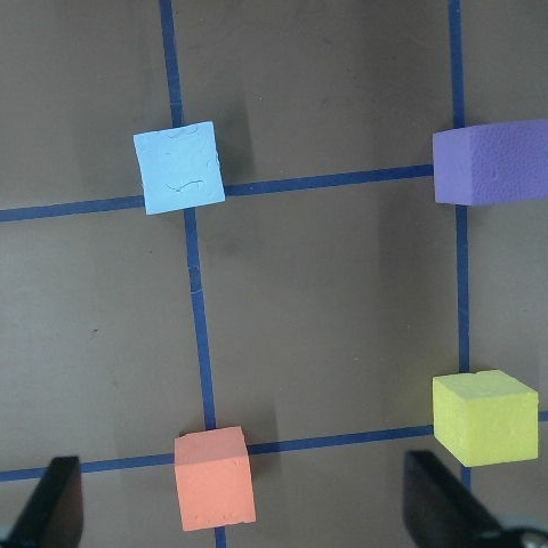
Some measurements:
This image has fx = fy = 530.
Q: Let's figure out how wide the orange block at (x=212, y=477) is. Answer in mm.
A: 61 mm
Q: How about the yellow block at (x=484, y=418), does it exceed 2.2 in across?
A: Yes
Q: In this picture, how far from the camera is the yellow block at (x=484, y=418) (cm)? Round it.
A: 43 cm
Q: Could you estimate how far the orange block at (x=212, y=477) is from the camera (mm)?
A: 432 mm
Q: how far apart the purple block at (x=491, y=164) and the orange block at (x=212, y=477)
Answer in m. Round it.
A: 0.32 m
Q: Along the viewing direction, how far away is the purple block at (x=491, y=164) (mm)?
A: 394 mm
